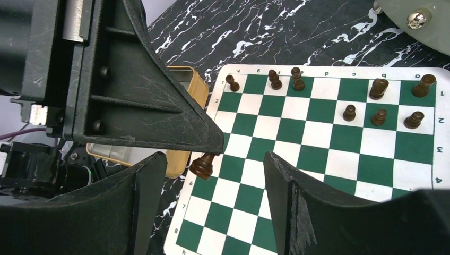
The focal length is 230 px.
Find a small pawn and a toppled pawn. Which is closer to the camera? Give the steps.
Small pawn: at (235, 86), depth ≈ 39.3 cm
Toppled pawn: at (411, 122), depth ≈ 27.6 cm
Comparison: 27.6 < 39.3
Closer: toppled pawn
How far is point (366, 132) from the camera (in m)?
0.300
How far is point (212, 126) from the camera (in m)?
0.144
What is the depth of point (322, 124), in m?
0.325
